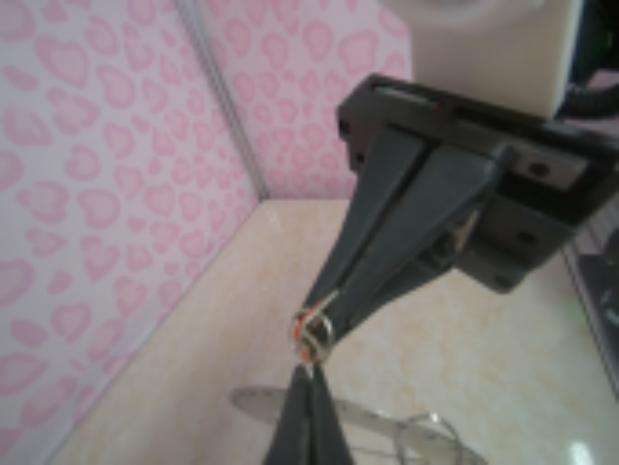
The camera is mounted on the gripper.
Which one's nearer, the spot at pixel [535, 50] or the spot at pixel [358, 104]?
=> The spot at pixel [535, 50]
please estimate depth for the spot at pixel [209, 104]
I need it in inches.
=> Approx. 27.2 in
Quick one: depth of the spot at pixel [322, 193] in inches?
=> Approx. 32.1 in
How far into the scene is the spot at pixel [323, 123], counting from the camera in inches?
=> Approx. 26.7 in
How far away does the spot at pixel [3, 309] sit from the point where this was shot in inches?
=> Approx. 14.9 in
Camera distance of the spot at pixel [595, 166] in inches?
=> Approx. 3.3 in
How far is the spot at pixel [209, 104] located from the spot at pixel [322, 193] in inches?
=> Approx. 15.3 in
